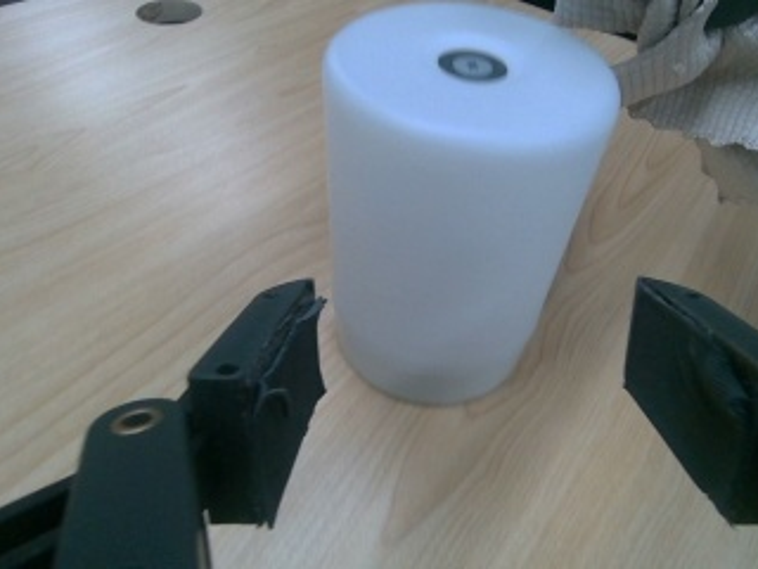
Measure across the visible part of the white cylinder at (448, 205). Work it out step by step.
Physical size ≈ 7.4 cm
Edges: (330, 205), (581, 205)
Size in pixels = 581 − 330 = 251 px
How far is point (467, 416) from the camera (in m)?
0.20
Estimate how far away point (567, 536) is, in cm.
17.8
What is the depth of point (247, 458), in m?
0.07
